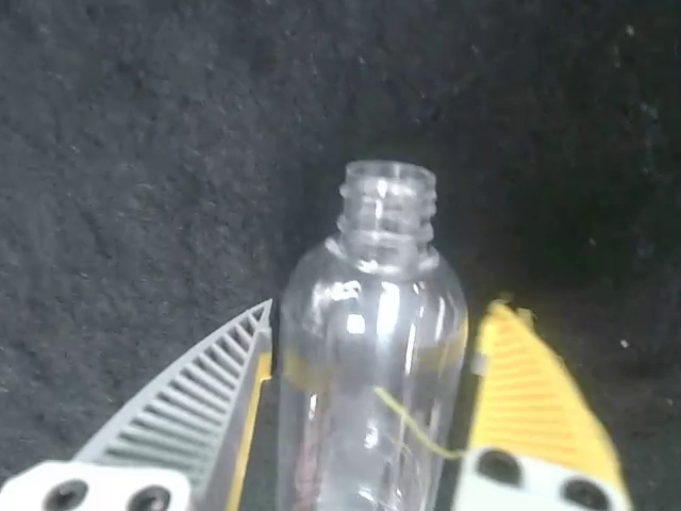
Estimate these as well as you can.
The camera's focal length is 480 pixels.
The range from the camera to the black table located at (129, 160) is 5in.
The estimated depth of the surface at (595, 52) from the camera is 4in.
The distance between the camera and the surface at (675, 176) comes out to 4in.
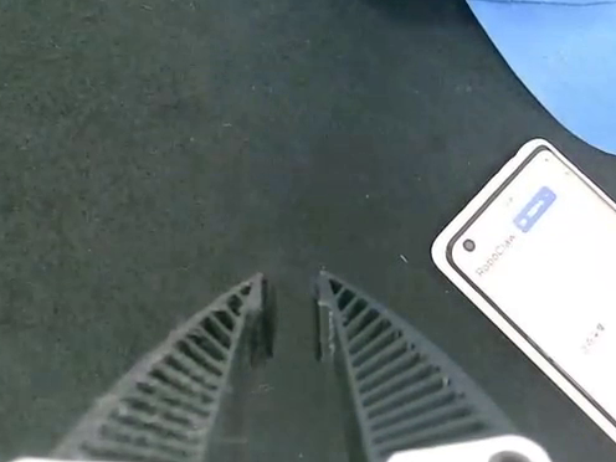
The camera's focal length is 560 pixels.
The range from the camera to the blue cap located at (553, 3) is 9in.
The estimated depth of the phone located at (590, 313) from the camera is 8in.
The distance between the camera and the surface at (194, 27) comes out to 9in.
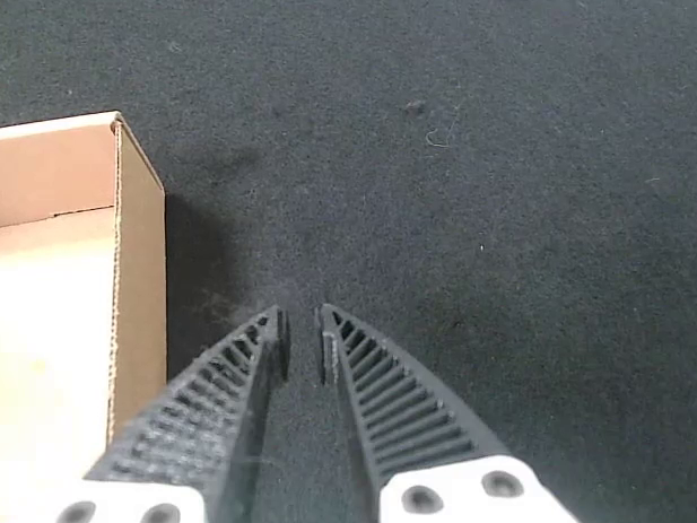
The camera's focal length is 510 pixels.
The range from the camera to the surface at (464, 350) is 8in.
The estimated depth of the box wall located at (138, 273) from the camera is 7in.
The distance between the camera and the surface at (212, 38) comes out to 11in.
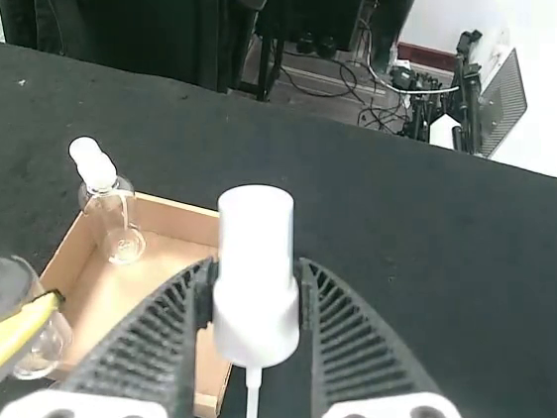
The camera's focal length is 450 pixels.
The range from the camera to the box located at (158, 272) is 16in.
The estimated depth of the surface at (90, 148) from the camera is 13in.
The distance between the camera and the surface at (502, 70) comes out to 44in.
